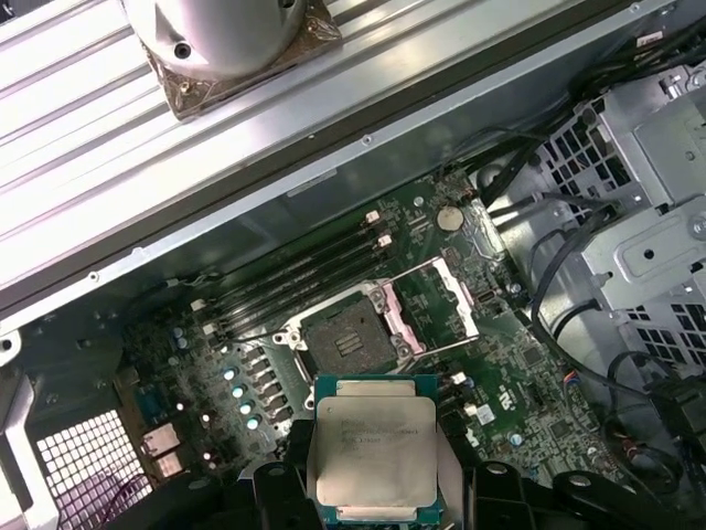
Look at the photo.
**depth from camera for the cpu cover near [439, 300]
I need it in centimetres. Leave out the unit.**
34.0

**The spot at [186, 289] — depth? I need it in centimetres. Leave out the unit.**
33.4

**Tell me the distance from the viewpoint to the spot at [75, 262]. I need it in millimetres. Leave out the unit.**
196

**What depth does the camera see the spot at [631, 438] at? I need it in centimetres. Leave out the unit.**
32.3

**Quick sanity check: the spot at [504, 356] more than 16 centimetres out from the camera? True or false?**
true

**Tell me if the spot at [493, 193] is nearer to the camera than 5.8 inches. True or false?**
false

